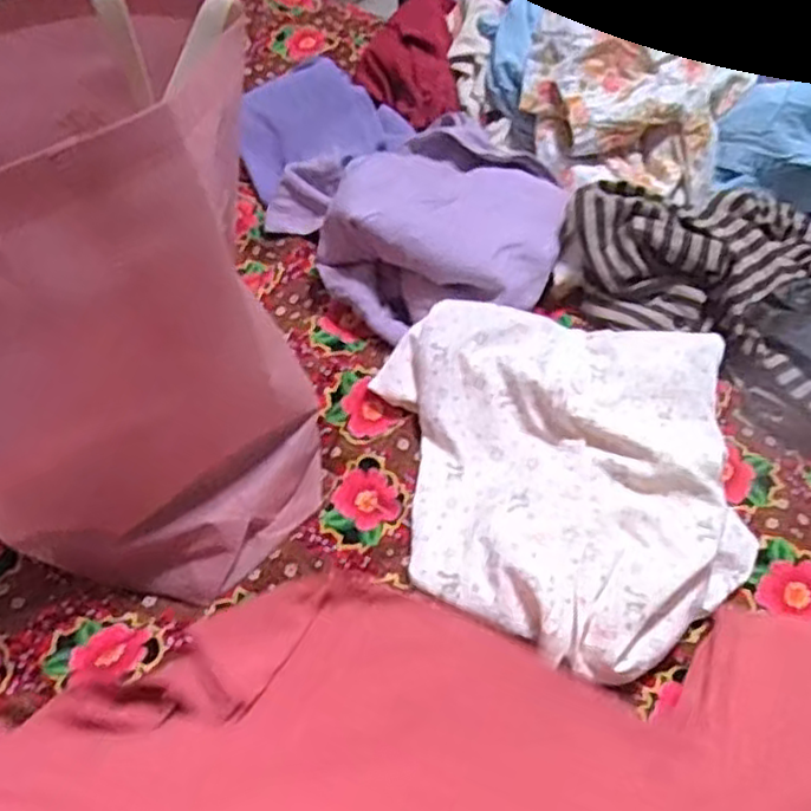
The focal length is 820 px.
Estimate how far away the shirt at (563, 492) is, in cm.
65.9
